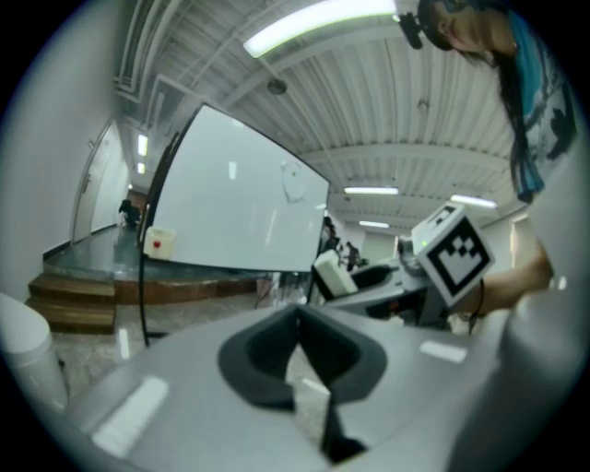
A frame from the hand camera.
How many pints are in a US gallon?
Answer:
8 pints
Does the whiteboard near [230, 213] fall at a range of less than 0.5m from the camera?
Answer:
nope
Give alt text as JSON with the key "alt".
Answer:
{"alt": "Fisheye view of a room with a whiteboard, wooden steps and a person near a square black-and-white marker"}
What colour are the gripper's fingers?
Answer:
The gripper's fingers are black.
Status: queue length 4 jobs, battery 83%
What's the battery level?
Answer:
83%
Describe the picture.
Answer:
A fisheye view of a room with a large whiteboard, wooden steps up to a raised floor, long ceiling lights, and a person on the right beside a device with a black-and-white square marker.
